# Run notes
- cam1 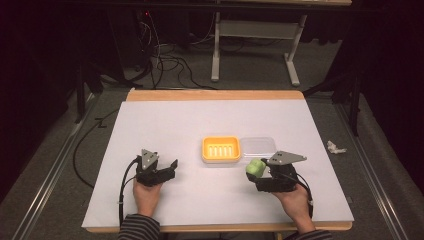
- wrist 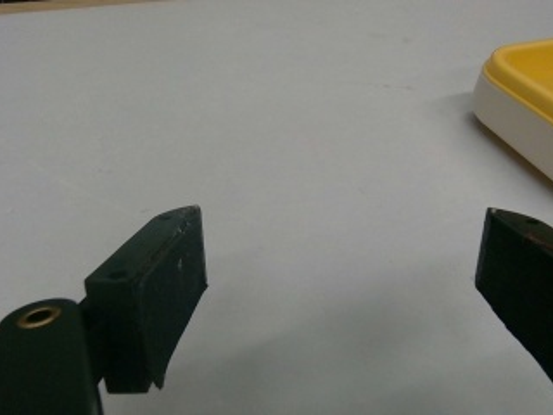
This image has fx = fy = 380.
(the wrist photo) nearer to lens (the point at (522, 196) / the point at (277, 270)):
the point at (277, 270)
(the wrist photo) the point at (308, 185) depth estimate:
9.4 inches
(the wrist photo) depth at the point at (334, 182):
9.5 inches
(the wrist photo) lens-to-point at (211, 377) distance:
5.9 inches
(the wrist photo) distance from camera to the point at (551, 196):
9.0 inches
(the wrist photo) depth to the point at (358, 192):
9.2 inches
